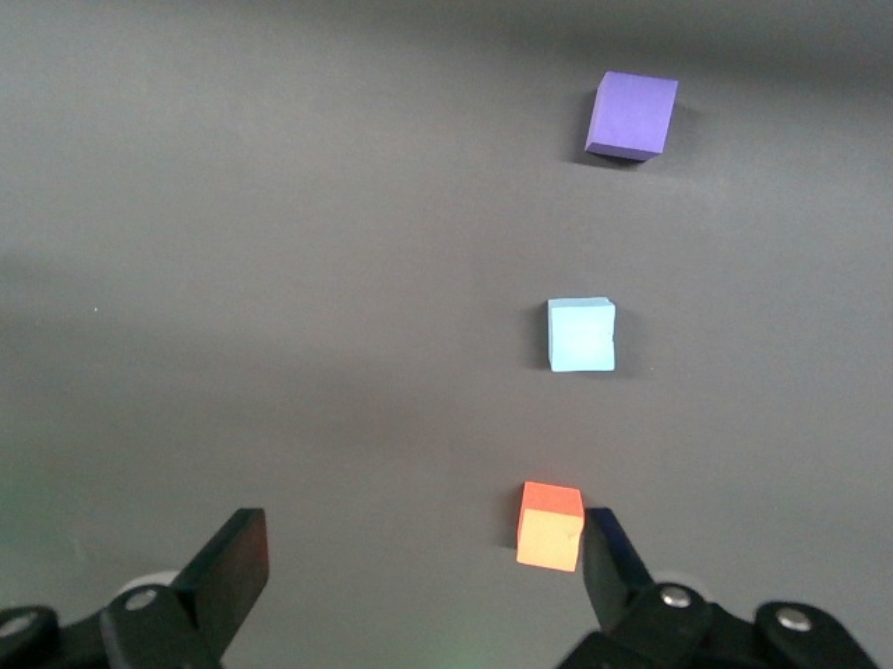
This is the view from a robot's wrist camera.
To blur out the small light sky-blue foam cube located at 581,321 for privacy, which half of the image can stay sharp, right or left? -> left
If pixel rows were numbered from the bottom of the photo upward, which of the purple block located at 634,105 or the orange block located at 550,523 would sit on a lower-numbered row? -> the orange block
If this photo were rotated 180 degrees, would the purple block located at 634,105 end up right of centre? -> no
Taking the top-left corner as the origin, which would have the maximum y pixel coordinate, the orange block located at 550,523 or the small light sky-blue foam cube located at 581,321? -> the orange block
